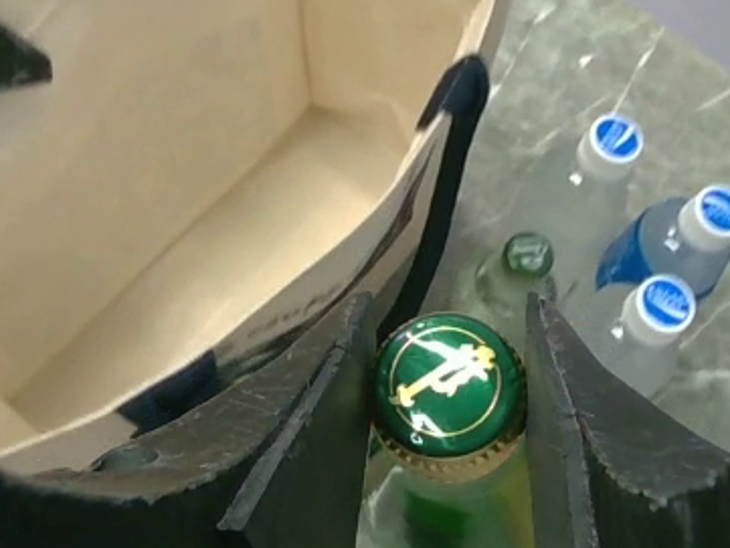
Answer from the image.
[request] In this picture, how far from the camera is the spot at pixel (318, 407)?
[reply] approx. 3.7 inches
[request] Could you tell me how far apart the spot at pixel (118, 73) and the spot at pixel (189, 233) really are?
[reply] approx. 6.4 inches
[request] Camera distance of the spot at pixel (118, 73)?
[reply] approx. 17.8 inches
